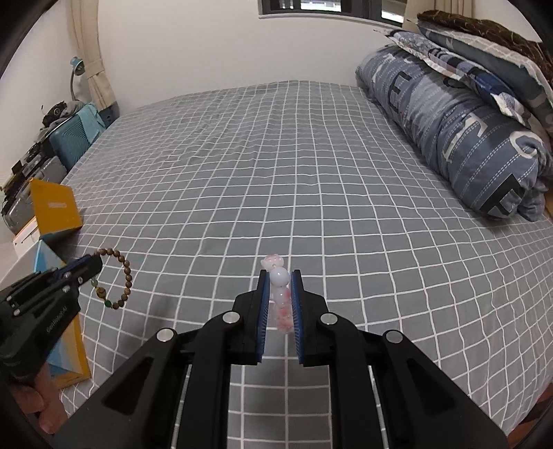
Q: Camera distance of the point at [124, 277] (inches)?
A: 11.2 inches
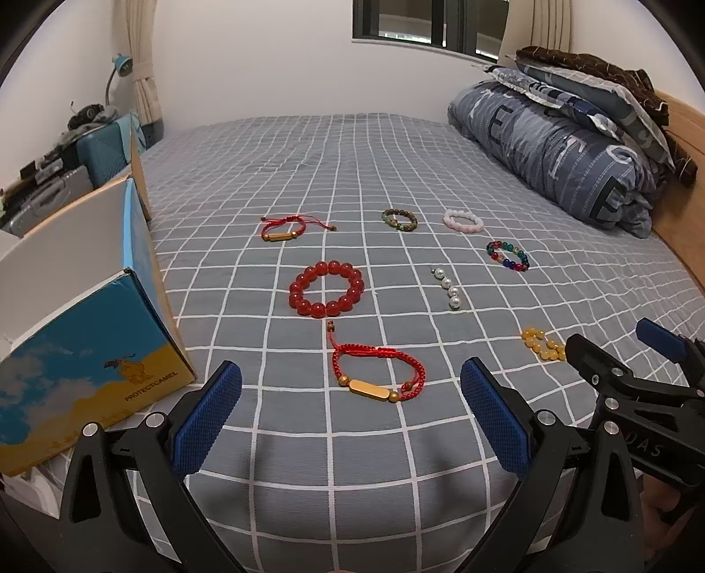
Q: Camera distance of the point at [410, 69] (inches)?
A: 34.9 inches
